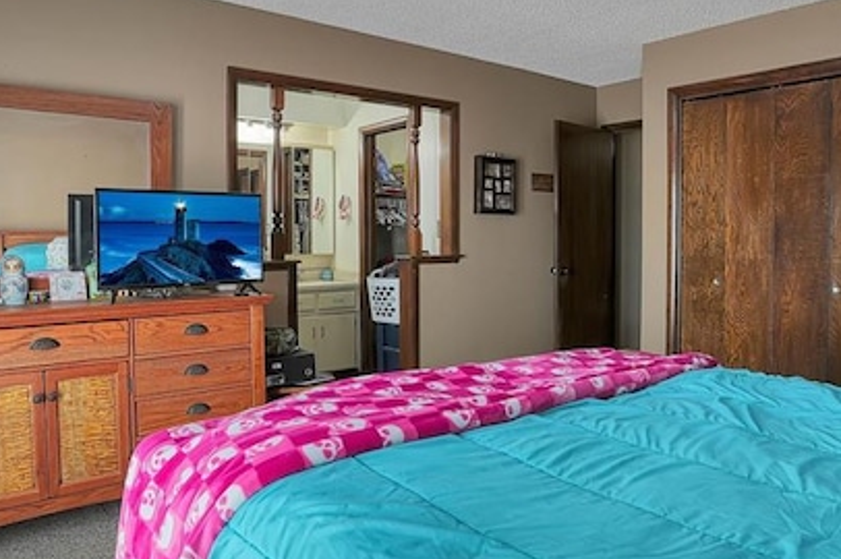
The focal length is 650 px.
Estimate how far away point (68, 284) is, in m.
2.879
